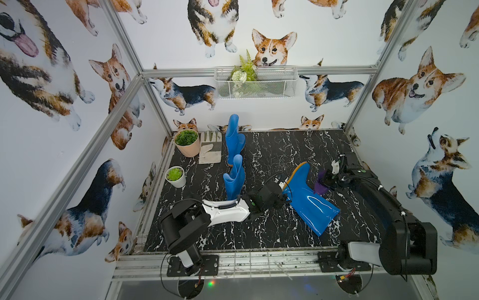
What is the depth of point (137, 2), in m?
0.734
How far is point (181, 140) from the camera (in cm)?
104.2
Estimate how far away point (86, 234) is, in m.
0.618
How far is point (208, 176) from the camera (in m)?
1.028
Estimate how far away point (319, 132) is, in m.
1.237
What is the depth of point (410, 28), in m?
0.779
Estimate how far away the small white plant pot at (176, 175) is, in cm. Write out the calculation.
Endpoints: (170, 182), (183, 168)
Real span ≈ 9.0 cm
Apparent span = √((183 − 170)² + (182 − 168)²) = 19 px
Focal length ≈ 190 px
Depth = focal length × real span ÷ apparent span = 190 × 9.0 ÷ 19 = 90.0 cm
